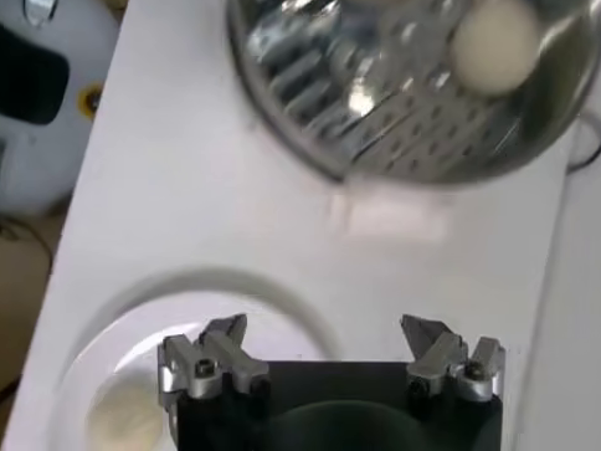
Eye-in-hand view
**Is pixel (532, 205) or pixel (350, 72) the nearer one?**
Pixel (350, 72)

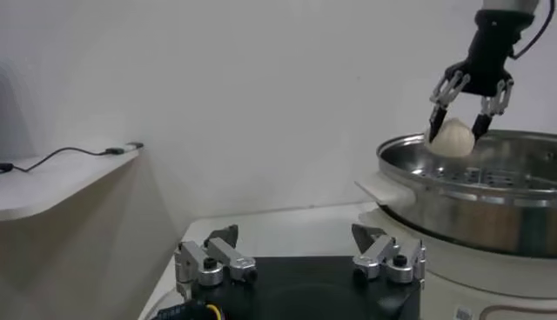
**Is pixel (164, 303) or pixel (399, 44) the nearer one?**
Pixel (164, 303)

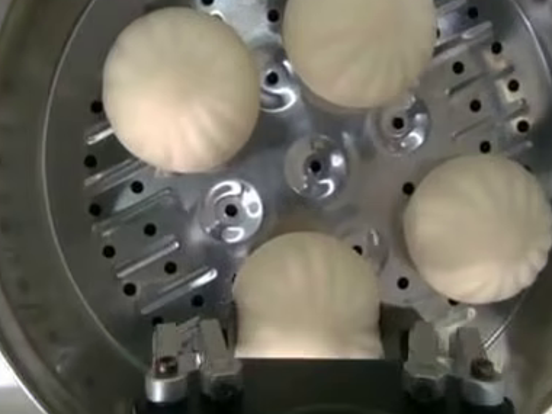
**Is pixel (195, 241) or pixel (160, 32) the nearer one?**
Pixel (160, 32)

